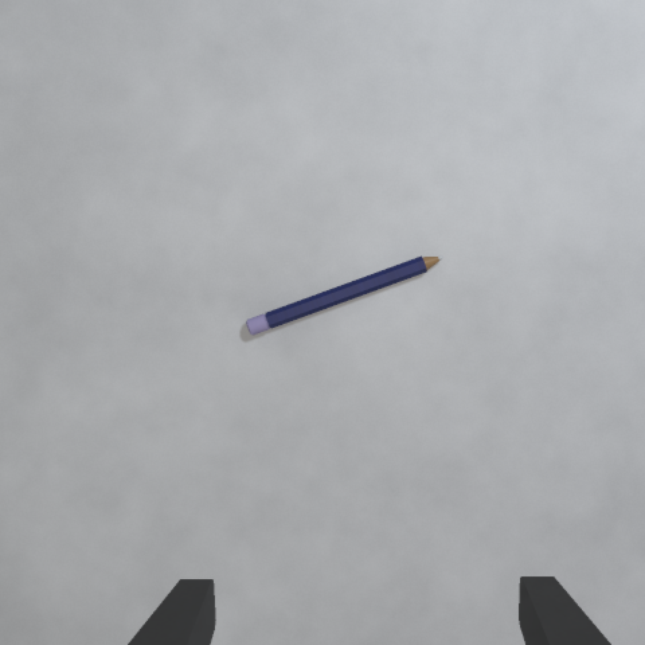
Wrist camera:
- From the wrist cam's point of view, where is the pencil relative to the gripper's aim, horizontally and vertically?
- 0.5 inches left and 0.6 inches up
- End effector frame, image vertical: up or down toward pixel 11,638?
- down
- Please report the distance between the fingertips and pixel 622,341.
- about 12.0 inches
